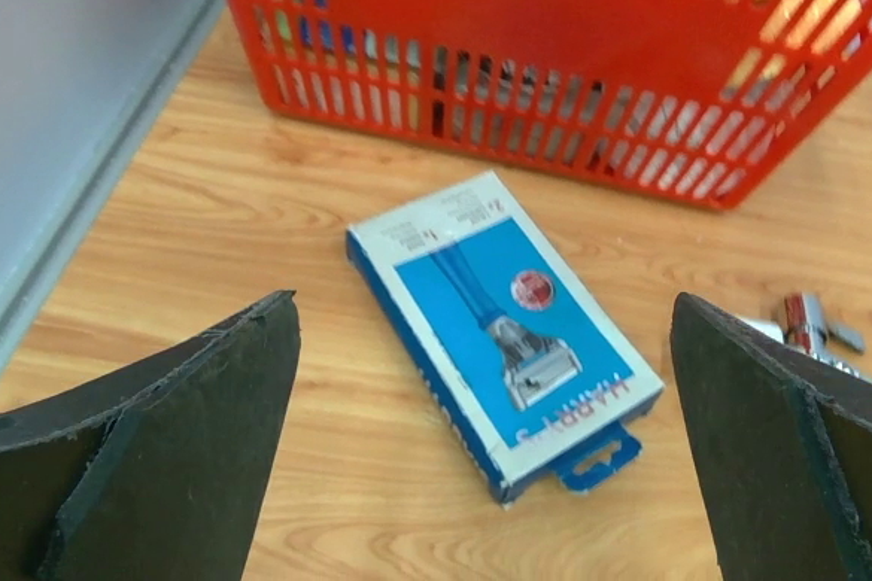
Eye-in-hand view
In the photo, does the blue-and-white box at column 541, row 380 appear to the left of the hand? No
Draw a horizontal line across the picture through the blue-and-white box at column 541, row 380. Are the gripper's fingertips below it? No
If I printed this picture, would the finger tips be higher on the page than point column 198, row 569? Yes
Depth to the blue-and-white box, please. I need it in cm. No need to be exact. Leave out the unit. 37
